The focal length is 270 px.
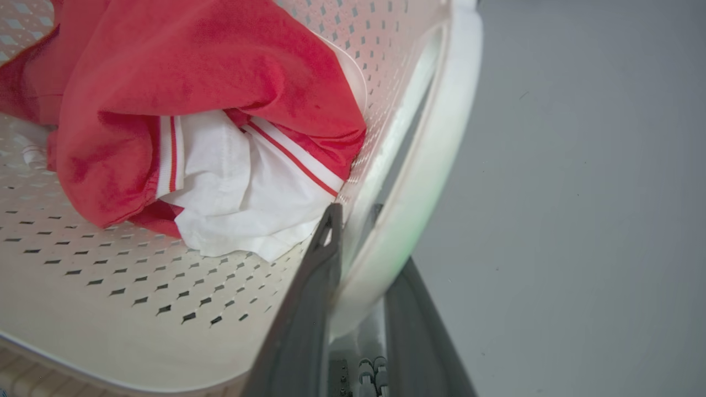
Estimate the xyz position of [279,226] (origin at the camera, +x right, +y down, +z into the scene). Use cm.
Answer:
(-5.1, 2.3, 19.3)

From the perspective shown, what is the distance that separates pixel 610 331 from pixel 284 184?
0.531m

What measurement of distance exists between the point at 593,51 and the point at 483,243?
1.253 ft

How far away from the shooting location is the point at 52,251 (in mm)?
150

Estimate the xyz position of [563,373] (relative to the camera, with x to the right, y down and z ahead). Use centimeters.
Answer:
(32.1, 27.0, 38.7)

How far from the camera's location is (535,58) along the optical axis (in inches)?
17.14

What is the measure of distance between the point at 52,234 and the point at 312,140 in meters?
0.173

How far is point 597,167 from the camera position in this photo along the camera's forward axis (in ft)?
1.411

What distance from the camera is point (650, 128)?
0.433 m

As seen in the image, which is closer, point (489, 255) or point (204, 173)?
point (204, 173)

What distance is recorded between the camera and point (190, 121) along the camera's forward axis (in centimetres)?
15.9

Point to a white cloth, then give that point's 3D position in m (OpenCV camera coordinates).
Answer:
(237, 192), at (-0.075, -0.001, 0.179)

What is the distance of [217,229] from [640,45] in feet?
2.305

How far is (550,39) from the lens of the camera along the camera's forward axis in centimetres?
43.5

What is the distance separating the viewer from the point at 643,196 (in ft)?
1.409

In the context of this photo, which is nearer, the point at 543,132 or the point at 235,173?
the point at 235,173

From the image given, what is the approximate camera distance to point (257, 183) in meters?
0.186
